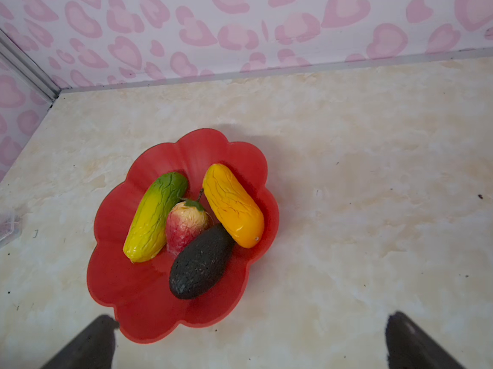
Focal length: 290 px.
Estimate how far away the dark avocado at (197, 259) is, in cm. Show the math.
True size ≈ 5.1 cm
Edges: (186, 247), (217, 281)
Size in pixels = √((217 − 186)² + (281 − 247)²) = 46 px
Depth = focal length × true size / size in pixels = 290 × 5.1 / 46 = 32.2 cm
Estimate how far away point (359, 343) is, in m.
0.278
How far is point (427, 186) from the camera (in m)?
0.334
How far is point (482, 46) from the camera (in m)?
0.427
